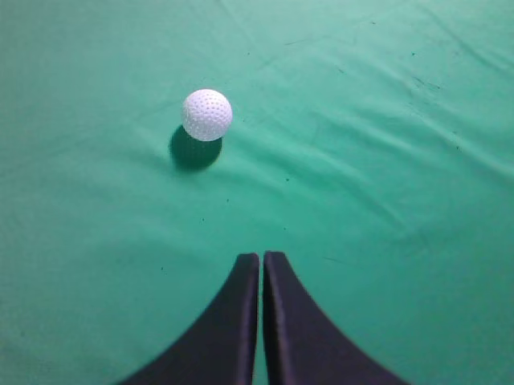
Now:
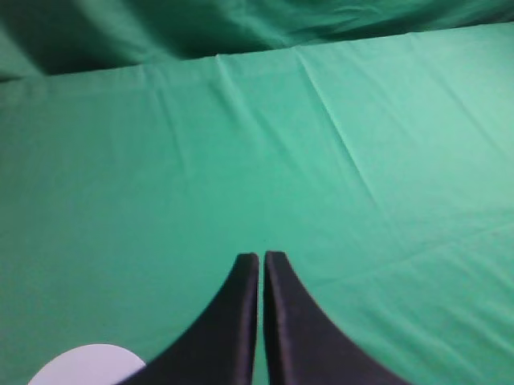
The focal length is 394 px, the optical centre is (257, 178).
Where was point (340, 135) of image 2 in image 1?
out of view
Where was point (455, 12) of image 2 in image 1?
out of view
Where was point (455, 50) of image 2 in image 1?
out of view
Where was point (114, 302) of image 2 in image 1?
out of view
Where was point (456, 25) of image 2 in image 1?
out of view
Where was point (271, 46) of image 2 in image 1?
out of view
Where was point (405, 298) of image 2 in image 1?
[266, 110]
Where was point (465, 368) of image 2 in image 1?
[342, 173]
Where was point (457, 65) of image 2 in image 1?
out of view
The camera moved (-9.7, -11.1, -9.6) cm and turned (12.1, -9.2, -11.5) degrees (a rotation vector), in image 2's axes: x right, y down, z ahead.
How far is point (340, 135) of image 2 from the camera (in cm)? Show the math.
Match in image 1: out of view, so can't triangulate
Estimated depth ≈ 55.0 cm
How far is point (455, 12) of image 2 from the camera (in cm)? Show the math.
Match in image 1: out of view, so can't triangulate
Estimated depth ≈ 72.8 cm
